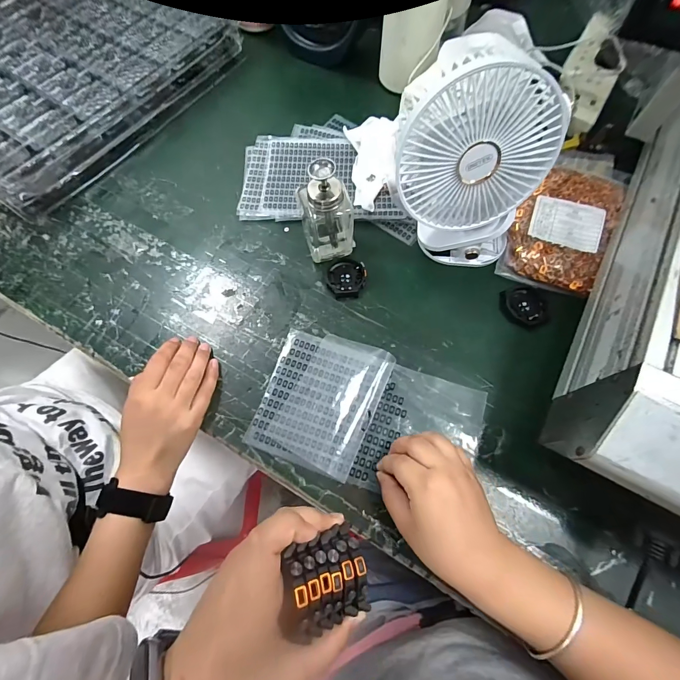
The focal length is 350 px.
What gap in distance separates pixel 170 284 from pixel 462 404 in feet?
1.22

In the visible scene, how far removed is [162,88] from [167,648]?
2.177 ft

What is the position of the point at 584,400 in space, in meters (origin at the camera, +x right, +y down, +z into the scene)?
(0.199, 0.049, 0.286)

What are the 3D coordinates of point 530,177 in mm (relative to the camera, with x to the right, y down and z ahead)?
(190, -162, 350)

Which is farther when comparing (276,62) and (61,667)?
(276,62)

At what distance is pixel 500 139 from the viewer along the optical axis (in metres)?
0.34

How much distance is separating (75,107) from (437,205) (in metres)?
0.50

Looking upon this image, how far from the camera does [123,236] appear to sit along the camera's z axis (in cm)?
46.5

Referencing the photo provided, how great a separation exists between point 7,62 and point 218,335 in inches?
21.03

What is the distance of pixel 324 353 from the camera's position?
1.303ft

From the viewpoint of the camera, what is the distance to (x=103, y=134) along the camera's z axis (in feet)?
1.61

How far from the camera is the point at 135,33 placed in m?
0.53

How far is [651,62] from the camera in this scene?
48.1 cm

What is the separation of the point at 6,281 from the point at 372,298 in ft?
1.51

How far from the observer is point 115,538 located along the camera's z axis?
316 millimetres

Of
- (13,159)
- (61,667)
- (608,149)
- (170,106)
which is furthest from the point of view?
(170,106)

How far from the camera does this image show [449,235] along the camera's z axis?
425 millimetres

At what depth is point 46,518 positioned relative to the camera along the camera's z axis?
309 mm

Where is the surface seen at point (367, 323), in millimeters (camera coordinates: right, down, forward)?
(32, -19, 413)

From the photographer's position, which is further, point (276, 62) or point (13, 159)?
point (276, 62)

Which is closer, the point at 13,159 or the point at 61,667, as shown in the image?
the point at 61,667

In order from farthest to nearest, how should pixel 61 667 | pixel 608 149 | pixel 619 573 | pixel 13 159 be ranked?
pixel 608 149, pixel 13 159, pixel 619 573, pixel 61 667

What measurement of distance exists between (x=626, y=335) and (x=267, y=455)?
334mm
